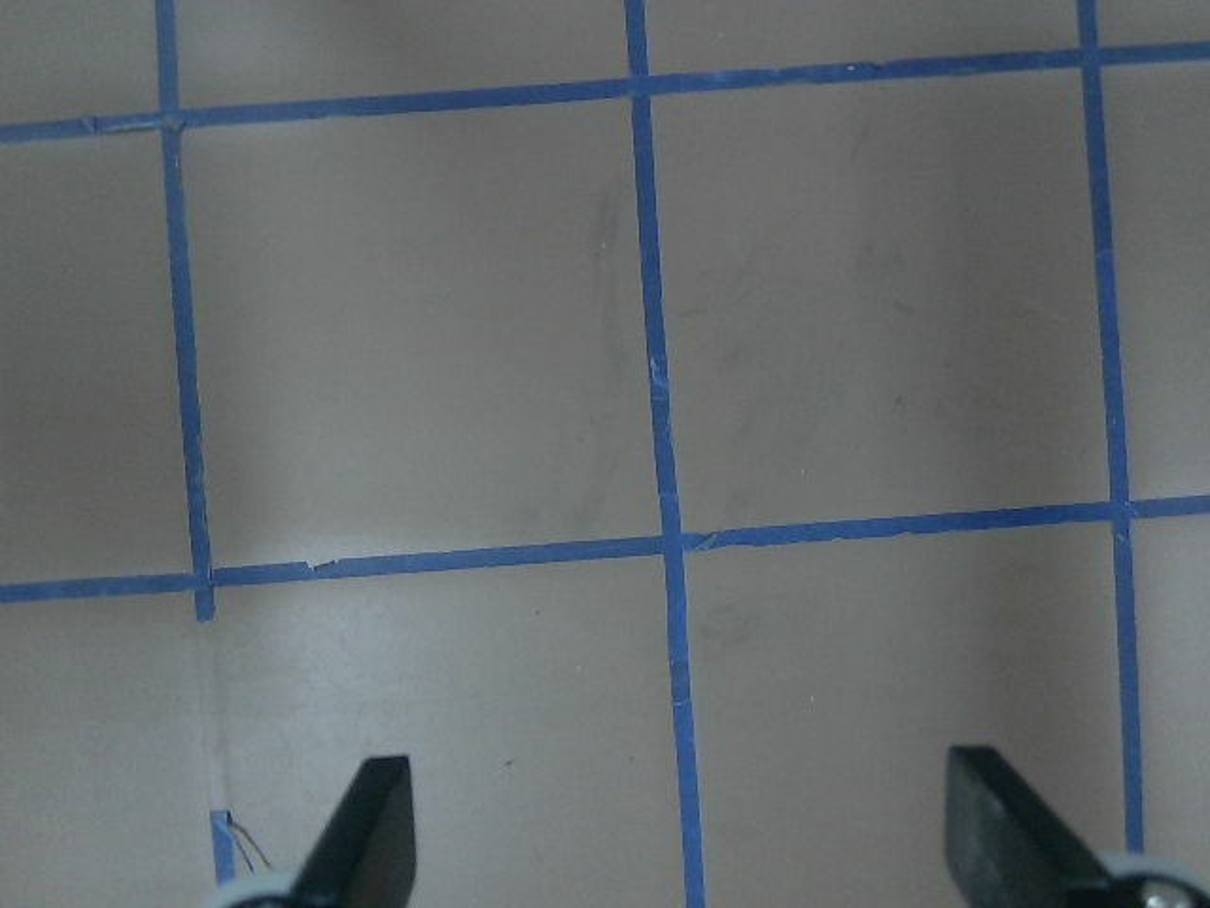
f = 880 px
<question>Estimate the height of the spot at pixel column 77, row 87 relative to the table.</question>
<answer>0 millimeters</answer>
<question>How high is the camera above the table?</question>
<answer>460 millimeters</answer>
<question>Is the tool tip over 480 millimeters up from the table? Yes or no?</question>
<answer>No</answer>
